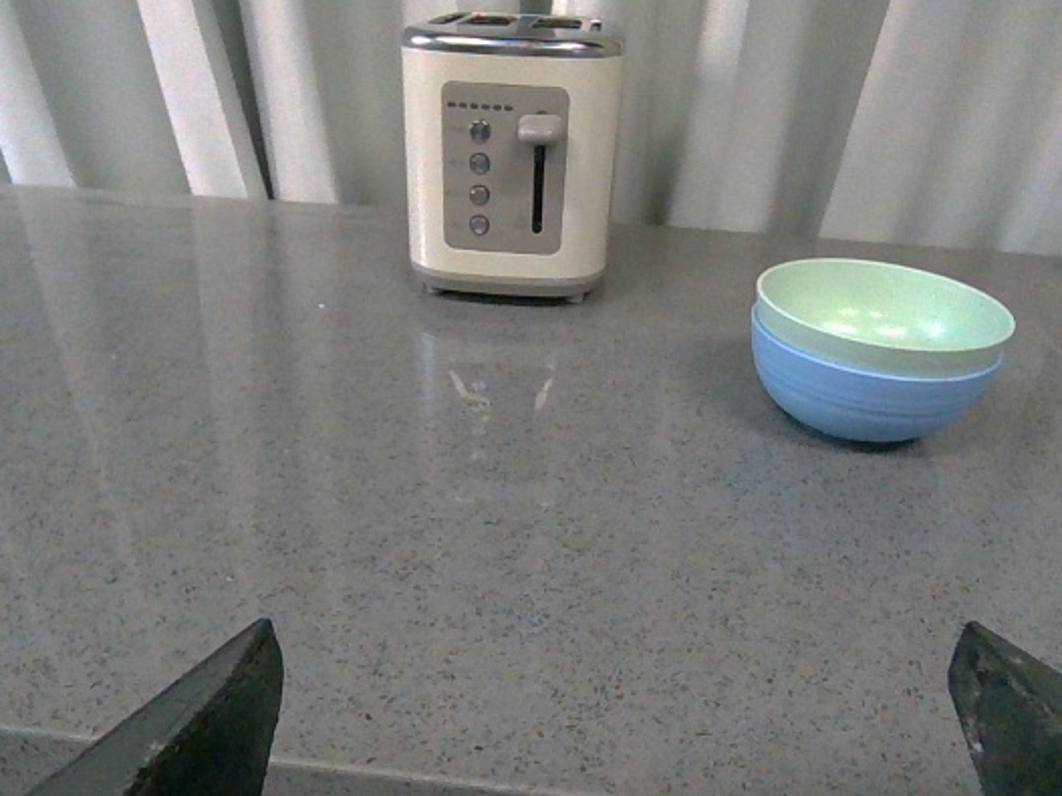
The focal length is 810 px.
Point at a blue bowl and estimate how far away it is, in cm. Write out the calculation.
Location: (841, 400)
Opposite edges: (756, 366), (966, 407)
Size in pixels = √((966 − 756)² + (407 − 366)²) = 214 px
Real size ≈ 11.0 cm
Distance = focal length × real size / size in pixels = 810 × 11.0 / 214 = 41.6 cm
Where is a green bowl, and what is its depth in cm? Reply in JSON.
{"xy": [877, 317], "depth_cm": 50.1}
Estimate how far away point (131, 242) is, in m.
0.72
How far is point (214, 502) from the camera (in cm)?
38.0
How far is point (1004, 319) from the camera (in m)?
0.43
